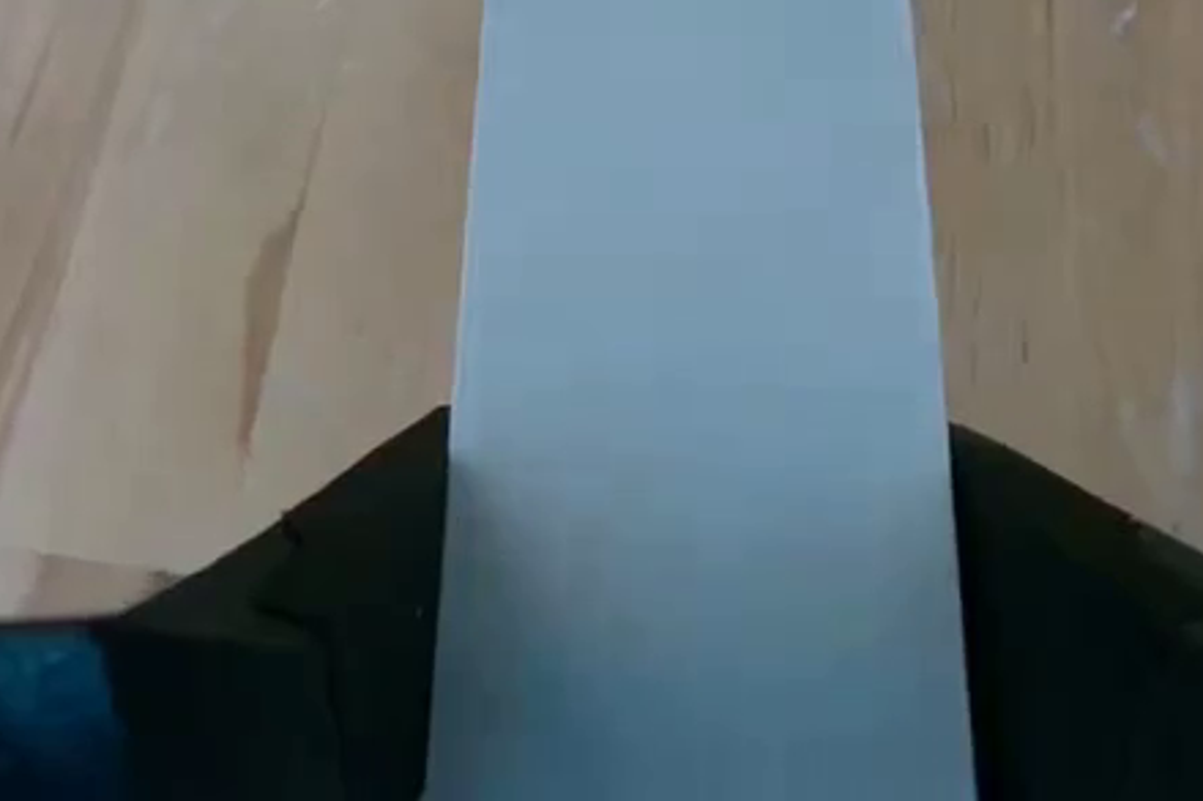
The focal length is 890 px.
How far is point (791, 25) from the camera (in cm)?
9.7
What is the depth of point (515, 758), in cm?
7.7
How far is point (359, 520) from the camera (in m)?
0.075
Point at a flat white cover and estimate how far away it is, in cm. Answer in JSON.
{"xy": [693, 310], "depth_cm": 8.7}
